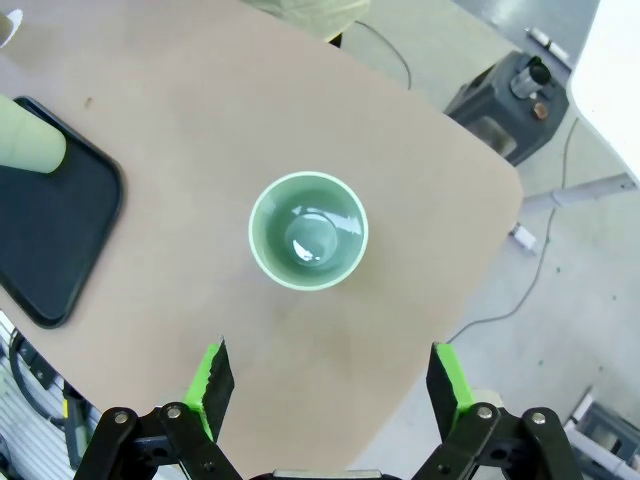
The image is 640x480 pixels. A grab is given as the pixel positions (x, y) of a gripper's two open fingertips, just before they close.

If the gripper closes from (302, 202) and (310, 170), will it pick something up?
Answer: Yes

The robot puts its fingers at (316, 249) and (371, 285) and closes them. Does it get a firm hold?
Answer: Yes

